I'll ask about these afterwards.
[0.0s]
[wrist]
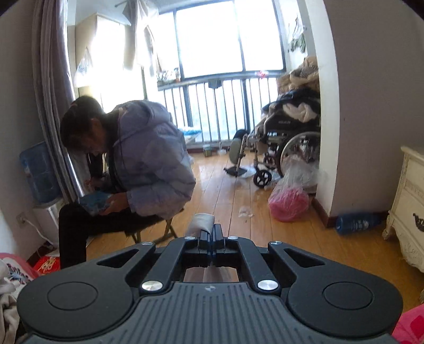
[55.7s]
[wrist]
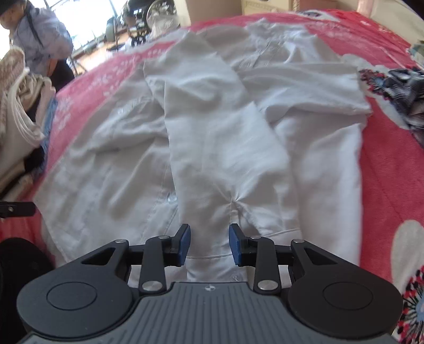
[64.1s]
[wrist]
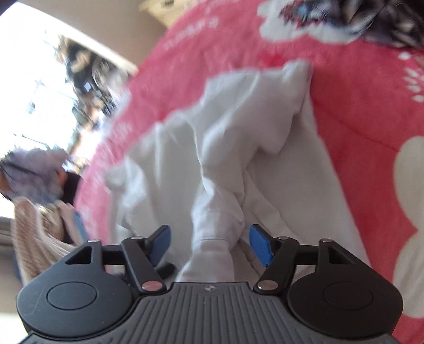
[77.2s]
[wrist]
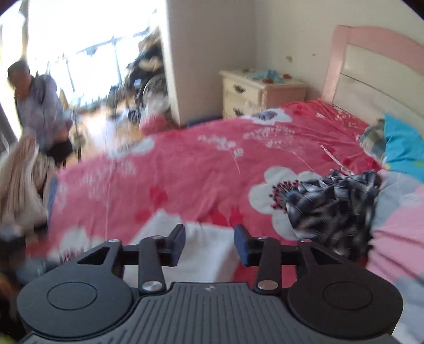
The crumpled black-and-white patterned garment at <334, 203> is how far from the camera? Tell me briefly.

Around 33.5 centimetres.

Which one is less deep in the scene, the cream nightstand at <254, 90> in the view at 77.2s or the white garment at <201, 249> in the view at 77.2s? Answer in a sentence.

It's the white garment.

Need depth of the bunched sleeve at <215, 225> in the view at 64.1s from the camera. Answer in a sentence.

It's about 14.7 centimetres away.

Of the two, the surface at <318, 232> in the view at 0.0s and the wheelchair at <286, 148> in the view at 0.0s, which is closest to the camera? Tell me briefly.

The surface at <318, 232> in the view at 0.0s, I think.

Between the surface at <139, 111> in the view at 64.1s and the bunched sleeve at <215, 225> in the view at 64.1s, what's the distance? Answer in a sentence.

My estimate is 38.6 centimetres.

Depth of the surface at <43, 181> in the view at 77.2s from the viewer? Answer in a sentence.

I'd estimate 47.1 centimetres.

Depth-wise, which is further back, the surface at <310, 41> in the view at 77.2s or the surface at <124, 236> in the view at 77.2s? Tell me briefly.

Farther: the surface at <310, 41> in the view at 77.2s

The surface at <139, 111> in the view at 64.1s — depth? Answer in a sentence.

I'd estimate 42.8 centimetres.

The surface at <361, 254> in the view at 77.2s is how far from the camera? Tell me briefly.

Depth: 30.0 centimetres.

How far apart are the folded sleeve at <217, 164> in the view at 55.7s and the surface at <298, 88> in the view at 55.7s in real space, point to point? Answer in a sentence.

It comes to 17.2 centimetres.

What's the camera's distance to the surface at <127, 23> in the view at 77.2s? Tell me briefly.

Roughly 204.7 centimetres from the viewpoint.

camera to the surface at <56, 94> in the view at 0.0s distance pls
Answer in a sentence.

It's about 83.6 centimetres away.

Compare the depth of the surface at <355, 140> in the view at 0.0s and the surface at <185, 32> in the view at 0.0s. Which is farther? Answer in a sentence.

My answer is the surface at <185, 32> in the view at 0.0s.

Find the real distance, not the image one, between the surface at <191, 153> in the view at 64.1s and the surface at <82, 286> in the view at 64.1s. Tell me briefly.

Around 22.8 centimetres, point to point.

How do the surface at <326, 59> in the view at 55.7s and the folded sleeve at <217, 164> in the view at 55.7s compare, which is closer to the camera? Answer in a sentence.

The folded sleeve at <217, 164> in the view at 55.7s is nearer.

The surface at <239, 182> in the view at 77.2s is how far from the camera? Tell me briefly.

About 52.9 centimetres from the camera.

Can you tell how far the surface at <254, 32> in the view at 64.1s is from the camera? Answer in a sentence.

I'd estimate 28.8 centimetres.

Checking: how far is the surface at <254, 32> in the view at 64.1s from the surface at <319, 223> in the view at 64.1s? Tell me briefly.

Just about 34.6 centimetres.

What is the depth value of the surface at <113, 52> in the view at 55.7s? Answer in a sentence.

The surface at <113, 52> in the view at 55.7s sits about 163.4 centimetres away.

